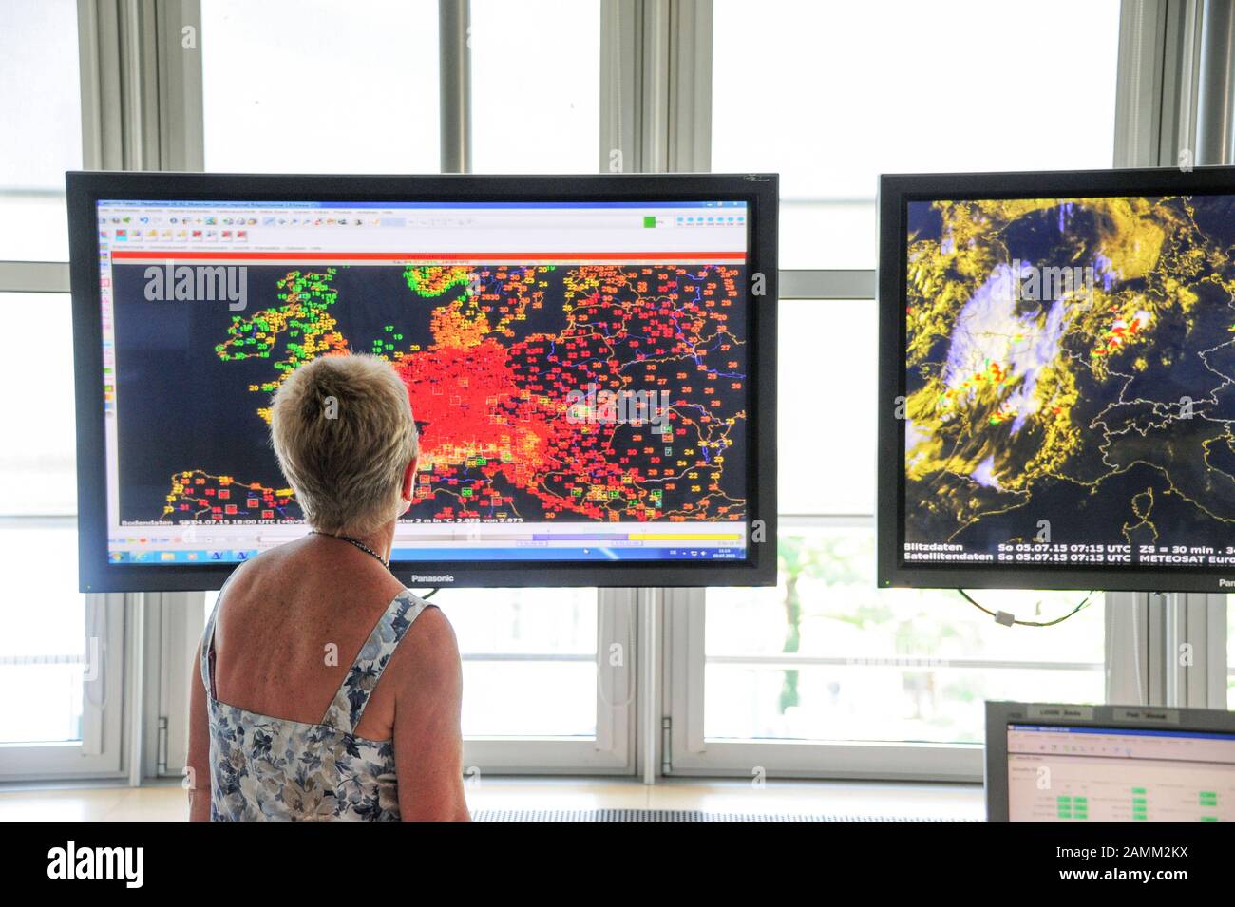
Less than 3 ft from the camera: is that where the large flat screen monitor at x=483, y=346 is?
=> Nope
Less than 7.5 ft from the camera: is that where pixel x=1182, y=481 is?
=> Yep
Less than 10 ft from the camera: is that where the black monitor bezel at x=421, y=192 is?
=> Yep
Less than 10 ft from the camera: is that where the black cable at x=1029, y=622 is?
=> Yep
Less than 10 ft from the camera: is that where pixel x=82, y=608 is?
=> Yep
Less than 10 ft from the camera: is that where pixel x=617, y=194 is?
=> Yep
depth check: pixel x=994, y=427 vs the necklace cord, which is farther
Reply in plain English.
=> It would be pixel x=994, y=427.
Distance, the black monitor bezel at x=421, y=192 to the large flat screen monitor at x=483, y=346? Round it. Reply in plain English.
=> roughly 1 ft
